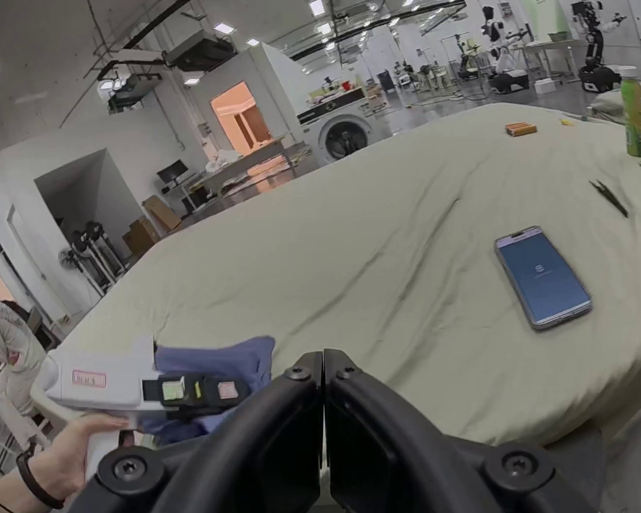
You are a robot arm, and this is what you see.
(1) How much depth separates the point at column 232, row 298 from the point at column 496, row 80?
1) 2.75 m
2) 5.99 m
Solution: 1
(2) Which is further off, the point at column 164, row 141 or the point at column 391, row 312?
1) the point at column 164, row 141
2) the point at column 391, row 312
Solution: 1
(3) how far behind the point at column 514, row 178, depth-wise, is the point at column 513, row 26?
1) 1.62 m
2) 3.35 m
Solution: 2
